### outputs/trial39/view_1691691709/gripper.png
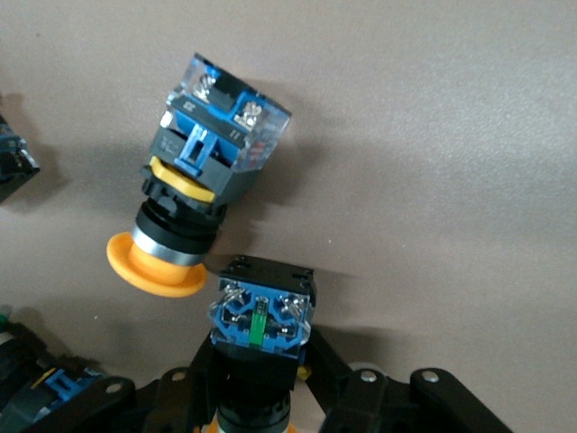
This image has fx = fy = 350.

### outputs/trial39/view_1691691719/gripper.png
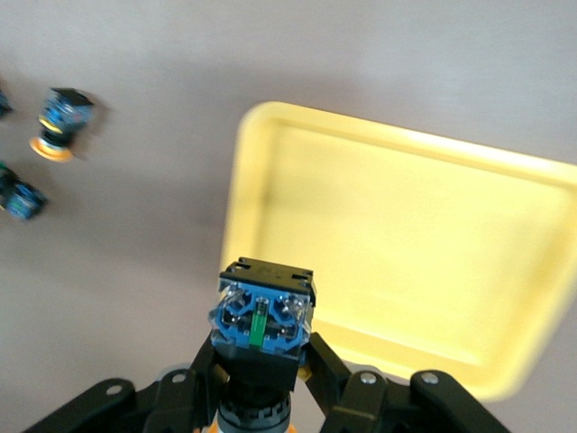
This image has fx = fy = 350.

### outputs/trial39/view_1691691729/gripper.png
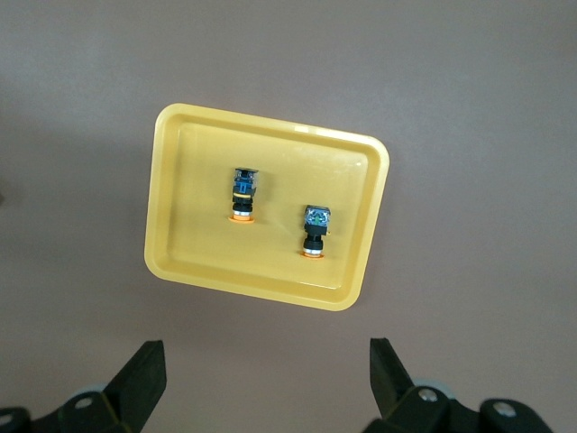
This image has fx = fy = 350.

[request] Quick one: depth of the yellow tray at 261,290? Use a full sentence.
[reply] The yellow tray at 261,290 lies at roughly 0.534m from the camera.
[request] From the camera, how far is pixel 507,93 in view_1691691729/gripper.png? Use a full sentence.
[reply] Looking through the camera, pixel 507,93 in view_1691691729/gripper.png is about 0.477m away.
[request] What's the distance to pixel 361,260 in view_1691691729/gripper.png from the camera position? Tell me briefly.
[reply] The camera depth at pixel 361,260 in view_1691691729/gripper.png is 0.517m.
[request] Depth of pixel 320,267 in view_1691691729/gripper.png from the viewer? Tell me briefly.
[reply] The depth of pixel 320,267 in view_1691691729/gripper.png is 0.547m.
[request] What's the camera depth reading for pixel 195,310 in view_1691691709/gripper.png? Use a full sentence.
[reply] In camera coordinates, pixel 195,310 in view_1691691709/gripper.png has a depth of 0.158m.
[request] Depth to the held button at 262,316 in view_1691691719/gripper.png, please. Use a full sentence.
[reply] Relative to the camera, the held button at 262,316 in view_1691691719/gripper.png sits at a depth of 0.119m.
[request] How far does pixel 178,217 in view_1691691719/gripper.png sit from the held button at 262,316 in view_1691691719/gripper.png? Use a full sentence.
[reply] The estimated distance from pixel 178,217 in view_1691691719/gripper.png to the held button at 262,316 in view_1691691719/gripper.png is 0.332m.
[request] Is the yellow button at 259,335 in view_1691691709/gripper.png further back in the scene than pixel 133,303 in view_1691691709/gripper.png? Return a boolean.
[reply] False
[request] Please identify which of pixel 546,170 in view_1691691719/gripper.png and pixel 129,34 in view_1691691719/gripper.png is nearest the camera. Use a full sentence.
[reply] Between pixel 546,170 in view_1691691719/gripper.png and pixel 129,34 in view_1691691719/gripper.png, the one closer to the camera is pixel 546,170 in view_1691691719/gripper.png.
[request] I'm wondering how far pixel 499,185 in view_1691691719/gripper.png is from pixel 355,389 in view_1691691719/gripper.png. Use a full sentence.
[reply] A string stretched from pixel 355,389 in view_1691691719/gripper.png to pixel 499,185 in view_1691691719/gripper.png would measure 0.297m.
